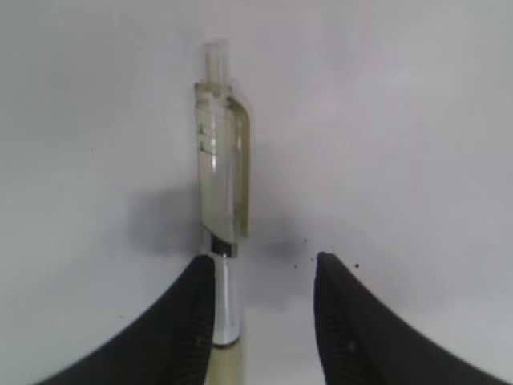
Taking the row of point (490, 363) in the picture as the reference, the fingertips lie above it.
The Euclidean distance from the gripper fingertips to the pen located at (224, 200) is 3 centimeters.
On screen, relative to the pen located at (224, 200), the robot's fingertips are lower.
